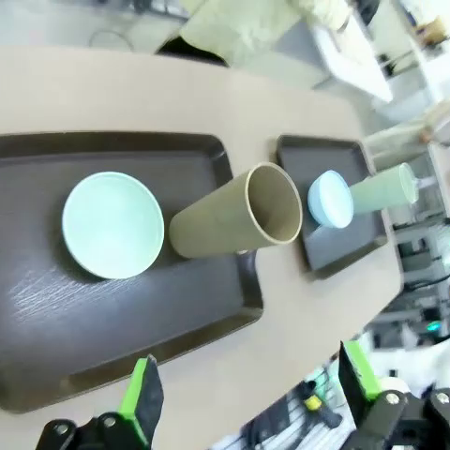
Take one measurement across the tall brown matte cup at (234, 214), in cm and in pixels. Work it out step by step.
Real span ~ 7.9 cm
Edge pixels: (227, 182), (242, 252)
Span in pixels = sqrt((242 - 227)**2 + (252 - 182)**2) = 72 px
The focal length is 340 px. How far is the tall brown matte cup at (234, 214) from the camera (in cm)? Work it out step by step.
Distance = focal length * real span / span in pixels = 340 * 7.9 / 72 = 37.3 cm
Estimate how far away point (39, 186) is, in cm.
33.7
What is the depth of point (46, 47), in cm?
35.6
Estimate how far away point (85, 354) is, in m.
0.339
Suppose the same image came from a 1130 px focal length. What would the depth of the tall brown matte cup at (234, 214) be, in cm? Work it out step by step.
Distance = focal length * real span / span in pixels = 1130 * 7.9 / 72 = 124.0 cm
